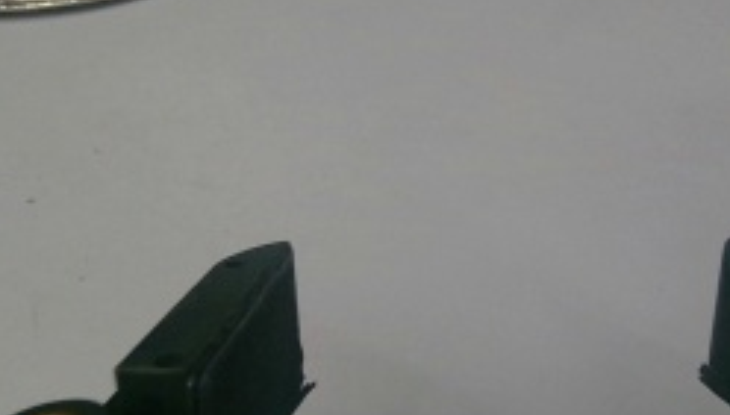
1. Tell me how far it is between point column 428, row 166 and point column 16, row 104.
[A] 0.163 metres
[B] 0.294 metres
[A]
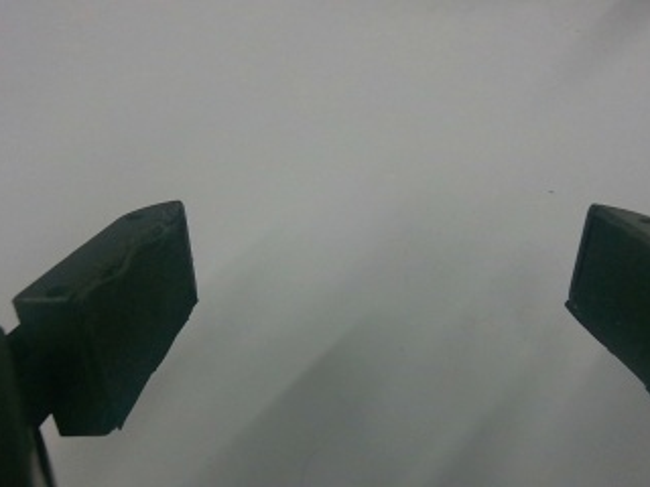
2. Tell me how far it is between point column 202, row 370 and point column 537, row 331.
[A] 0.096 metres
[B] 0.181 metres
[A]
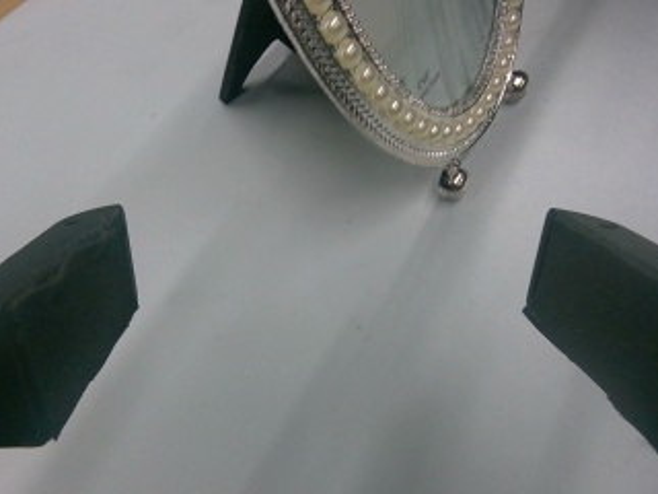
3. Tell me how far it is between point column 229, row 101 and point column 299, row 392.
[A] 0.065 metres
[B] 0.142 metres
[C] 0.311 metres
[B]
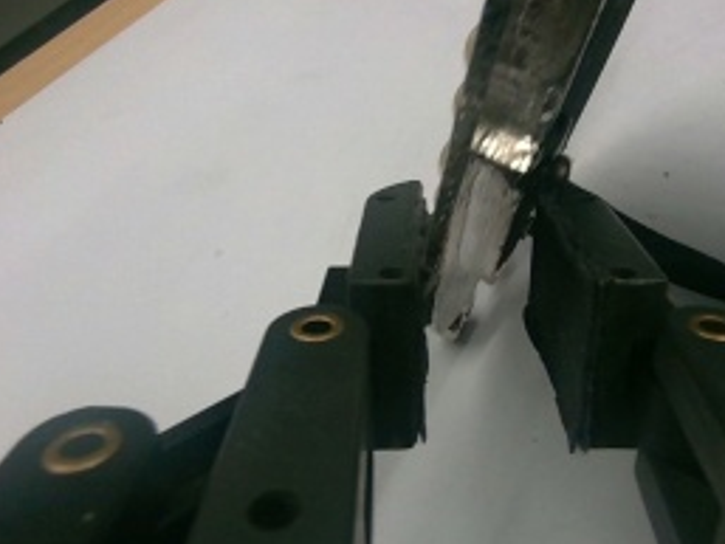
4. Tell me how far it is between point column 540, row 418 and point column 12, row 272.
[A] 0.189 metres
[B] 0.794 metres
[C] 0.492 metres
[D] 0.305 metres
[A]
